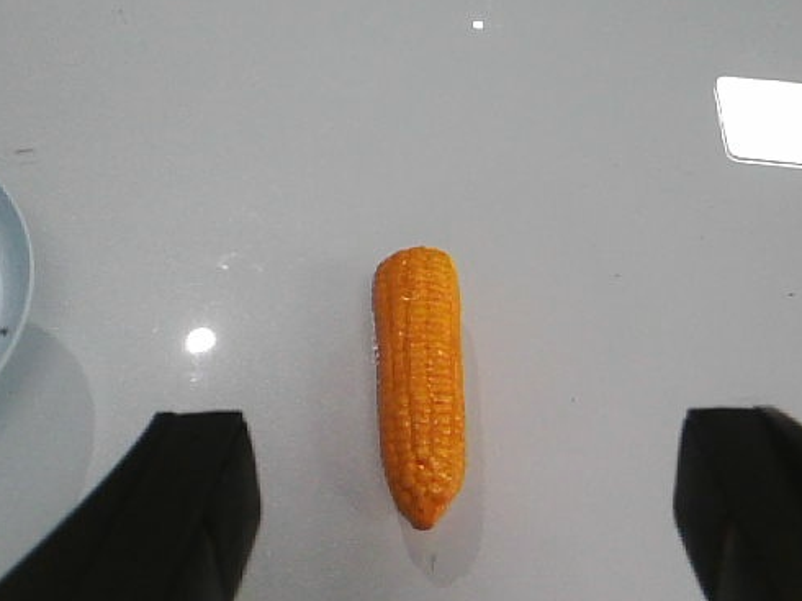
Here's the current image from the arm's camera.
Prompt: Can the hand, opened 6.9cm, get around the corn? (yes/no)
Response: Yes

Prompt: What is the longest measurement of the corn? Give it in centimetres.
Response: 13.1cm

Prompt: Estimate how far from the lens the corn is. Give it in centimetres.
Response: 38.5cm

